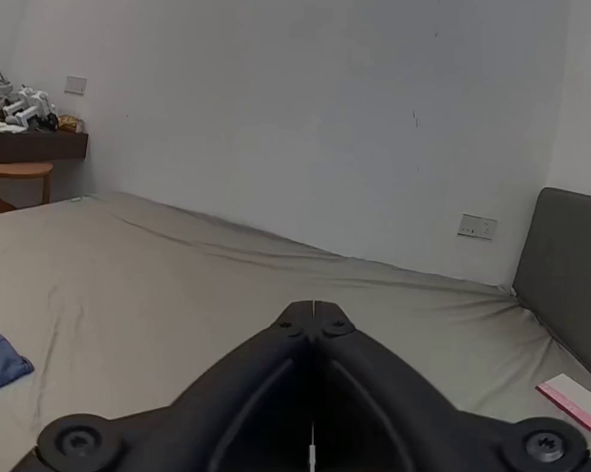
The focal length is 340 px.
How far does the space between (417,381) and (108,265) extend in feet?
3.407

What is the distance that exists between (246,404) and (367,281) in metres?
1.237

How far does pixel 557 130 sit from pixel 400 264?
3.166 feet

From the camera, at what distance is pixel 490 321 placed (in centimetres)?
106.7

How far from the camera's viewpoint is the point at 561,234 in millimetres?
1036

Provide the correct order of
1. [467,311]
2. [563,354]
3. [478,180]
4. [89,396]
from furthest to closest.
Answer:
[478,180] > [467,311] > [563,354] > [89,396]

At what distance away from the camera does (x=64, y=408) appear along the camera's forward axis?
1.450 feet

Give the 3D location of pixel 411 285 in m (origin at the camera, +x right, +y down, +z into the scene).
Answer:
(0.452, 0.208, 1.295)

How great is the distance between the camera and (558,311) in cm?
97.1

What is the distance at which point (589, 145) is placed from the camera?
37.51 inches

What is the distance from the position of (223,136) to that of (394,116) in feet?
2.500

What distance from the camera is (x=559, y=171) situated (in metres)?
1.166

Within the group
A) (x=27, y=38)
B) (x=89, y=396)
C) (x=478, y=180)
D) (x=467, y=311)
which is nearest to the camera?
(x=89, y=396)

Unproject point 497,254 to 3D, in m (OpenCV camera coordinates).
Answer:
(0.918, 0.123, 1.389)

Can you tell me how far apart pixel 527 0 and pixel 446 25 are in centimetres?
46.8

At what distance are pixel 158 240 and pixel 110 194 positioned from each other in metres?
0.558

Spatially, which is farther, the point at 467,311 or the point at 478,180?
the point at 478,180

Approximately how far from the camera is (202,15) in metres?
1.333

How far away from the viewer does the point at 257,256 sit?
50.68 inches

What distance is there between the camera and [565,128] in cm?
112.5

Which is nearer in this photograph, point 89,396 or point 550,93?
point 89,396

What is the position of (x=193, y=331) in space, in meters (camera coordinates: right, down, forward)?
(-0.238, 0.231, 0.769)

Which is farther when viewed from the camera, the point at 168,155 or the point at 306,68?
the point at 168,155
